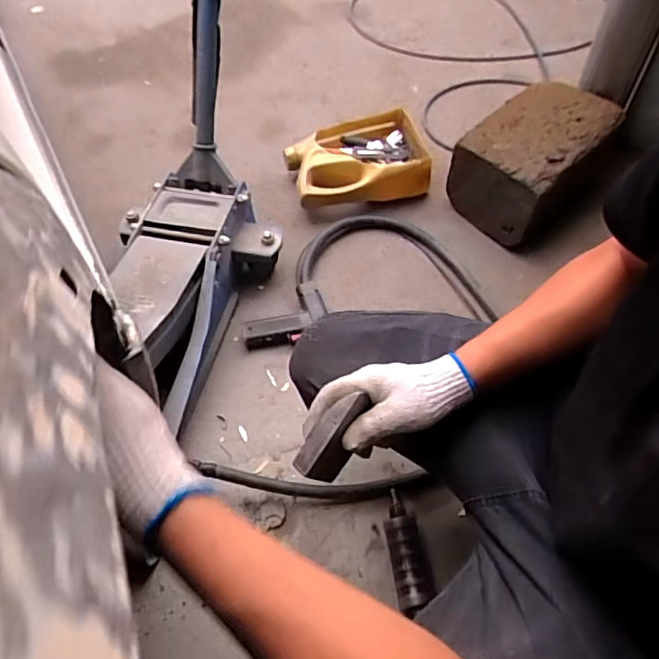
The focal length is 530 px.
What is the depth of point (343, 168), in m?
1.160
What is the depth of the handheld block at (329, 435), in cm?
49.1
